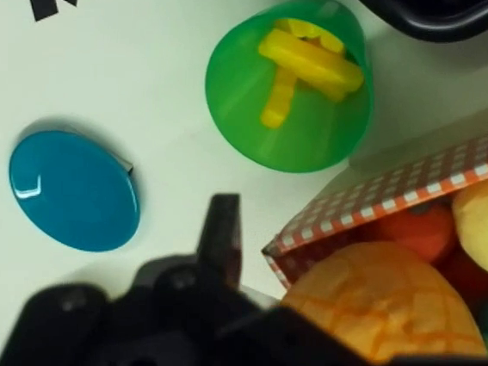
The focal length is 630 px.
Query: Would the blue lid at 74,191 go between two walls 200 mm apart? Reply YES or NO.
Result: YES
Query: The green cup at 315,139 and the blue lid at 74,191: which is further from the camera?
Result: Given the green cup at 315,139 and the blue lid at 74,191, the farther one from the lens is the blue lid.
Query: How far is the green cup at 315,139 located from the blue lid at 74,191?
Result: The distance of the green cup at 315,139 from the blue lid at 74,191 is about 206 mm.
